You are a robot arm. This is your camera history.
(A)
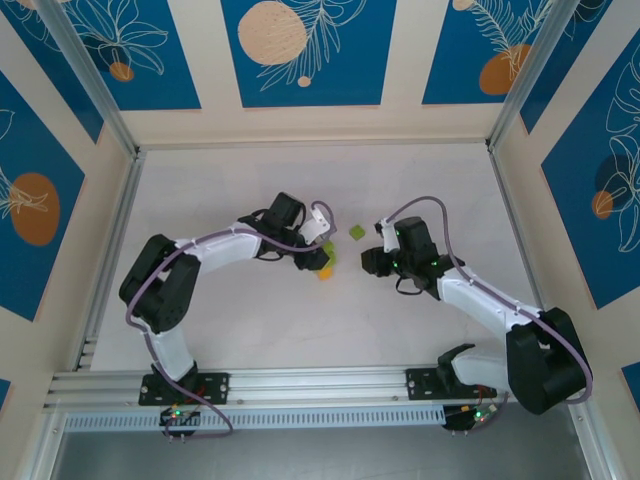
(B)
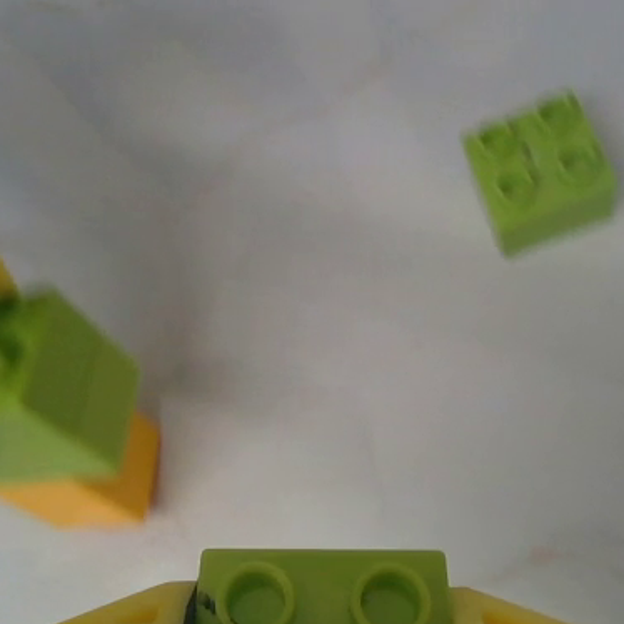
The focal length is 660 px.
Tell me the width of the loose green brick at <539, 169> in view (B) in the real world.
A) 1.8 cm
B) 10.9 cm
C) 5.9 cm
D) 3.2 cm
D)
